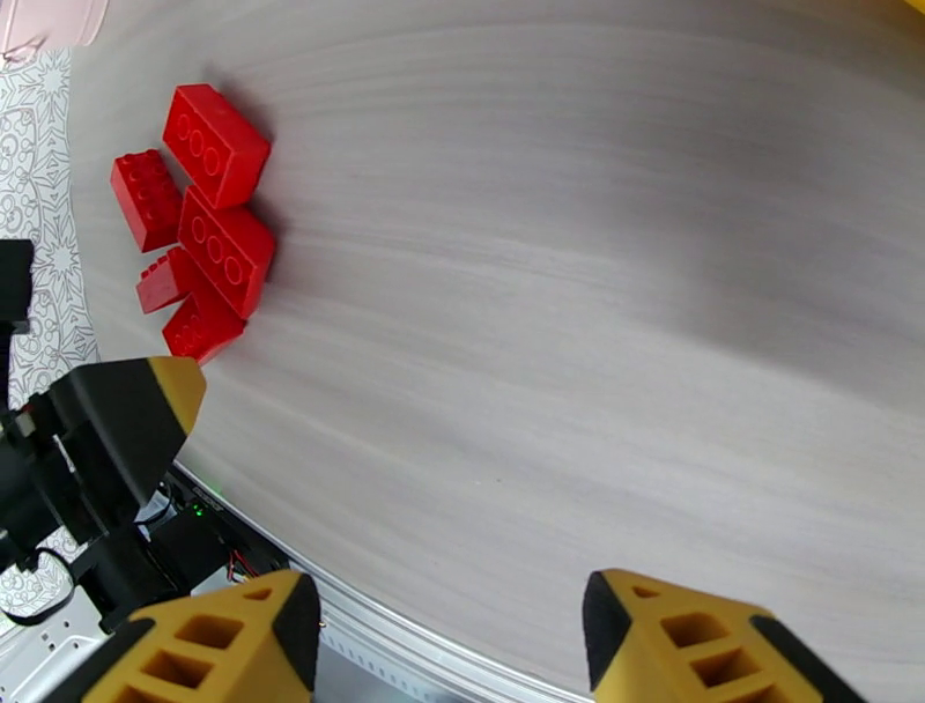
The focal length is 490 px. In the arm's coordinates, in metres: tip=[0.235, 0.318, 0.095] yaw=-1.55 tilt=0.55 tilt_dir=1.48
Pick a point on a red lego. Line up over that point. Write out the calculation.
Red lego: at (213, 142)
Going straight down, the gripper lands at: (598, 417)
Offset right in the picture ≈ -0.158 m
Offset up in the picture ≈ 0.095 m
Picture right, in the arm's axes = (cos(yaw), sin(yaw)) = (cos(-1.55), sin(-1.55)) = (0.021, -1.000)
Picture up, in the arm's axes = (-sin(yaw), cos(yaw)) = (1.000, 0.021)
Move = offset right · picture right + offset up · picture up = -0.158 · (0.021, -1.000) + 0.095 · (1.000, 0.021) = (0.092, 0.160) m
New position = tip + move = (0.235, 0.318) + (0.092, 0.160) = (0.327, 0.478) m
Length of the move = √(0.092² + 0.160²) = 0.185 m
Lined up before moving (within 0.02 m)? 0.185 ≥ 0.02, so no
